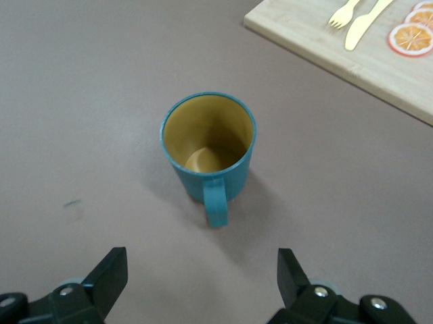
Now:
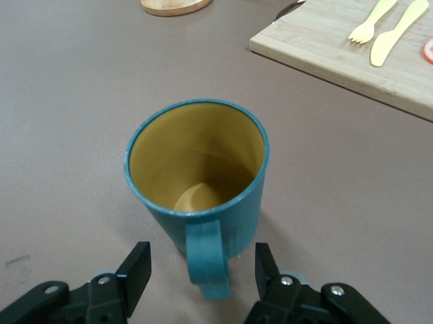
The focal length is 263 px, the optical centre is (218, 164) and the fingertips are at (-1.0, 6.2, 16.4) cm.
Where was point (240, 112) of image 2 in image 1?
[237, 103]
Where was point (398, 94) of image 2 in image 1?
[361, 77]
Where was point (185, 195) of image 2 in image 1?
[193, 155]
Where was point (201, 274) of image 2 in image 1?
[213, 212]
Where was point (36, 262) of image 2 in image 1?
[86, 204]
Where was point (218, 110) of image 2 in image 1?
[220, 100]
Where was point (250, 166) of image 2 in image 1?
[242, 139]
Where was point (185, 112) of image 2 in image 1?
[197, 101]
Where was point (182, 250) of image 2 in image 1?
[193, 195]
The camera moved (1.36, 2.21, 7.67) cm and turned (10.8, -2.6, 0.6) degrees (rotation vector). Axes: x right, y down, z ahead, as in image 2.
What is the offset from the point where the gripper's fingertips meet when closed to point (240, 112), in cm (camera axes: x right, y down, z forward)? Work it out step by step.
In image 1: (237, 103)
Lens distortion: small
Corrected for the turn = (237, 103) rotated by (-10.8, 2.6, -0.6) degrees = (248, 153)
Disparity in y = 153 - 112 = 41 px
Pixels from centre = 153 - 164 = -11 px
Depth = (focal length · move down - pixels from centre · move ahead) / disparity = (263 · 2.21 - (-11) · 7.67) / 41 = (581.23 - (-84.37)) / 41 = 665.6 / 41 = 16.2 cm
Right of the camera = (x - centre x) · depth / focal length = (240 - 218) · 16.2 / 263 = 1.4 cm
Down from the camera = (y - centre y) · depth / focal length = (112 - 164) · 16.2 / 263 = -3.2 cm
Offset = (right, down, depth) - fingertips = (1.4, -3.2, 16.2) - (-1.0, 6.2, 16.4) = (2.4, -9.4, -0.2) cm
Is that point where the fingertips would close? no
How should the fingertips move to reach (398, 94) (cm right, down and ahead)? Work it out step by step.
In image 1: (361, 77)
Lens distortion: small
Corrected for the turn = (361, 77) rotated by (-10.8, 2.6, -0.6) degrees = (370, 126)
Disparity in y = 126 - 94 = 32 px
Pixels from centre = 126 - 164 = -38 px
Depth = (focal length · move down - pixels from centre · move ahead) / disparity = (263 · 2.21 - (-38) · 7.67) / 32 = (581.23 - (-291.46)) / 32 = 872.69 / 32 = 27.3 cm
Right of the camera ≈ 18.9 cm
Down from the camera ≈ -7.4 cm
Offset = (right, down, depth) - fingertips = (18.9, -7.4, 27.3) - (-1.0, 6.2, 16.4) = (19.9, -13.6, 10.9) cm
Is that point where the fingertips would close? no
